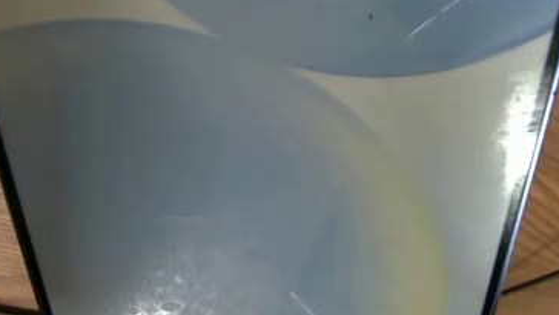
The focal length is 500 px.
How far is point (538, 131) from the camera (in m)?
0.064
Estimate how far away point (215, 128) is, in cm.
6.5
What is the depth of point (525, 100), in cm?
6.2
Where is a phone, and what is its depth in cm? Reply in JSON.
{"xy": [263, 160], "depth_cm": 6.7}
